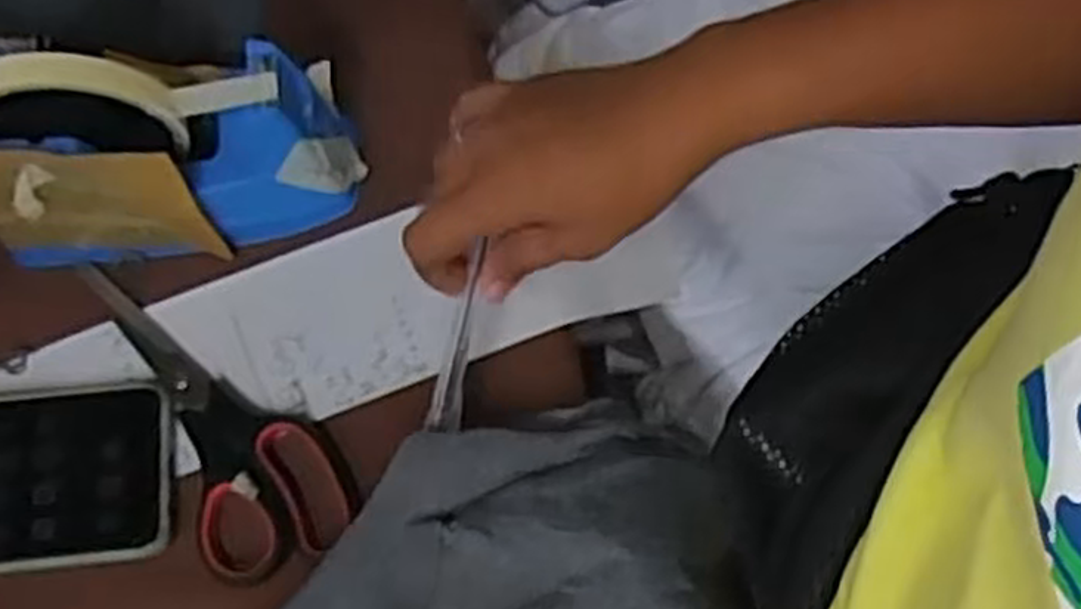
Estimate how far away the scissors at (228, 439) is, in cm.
48.8
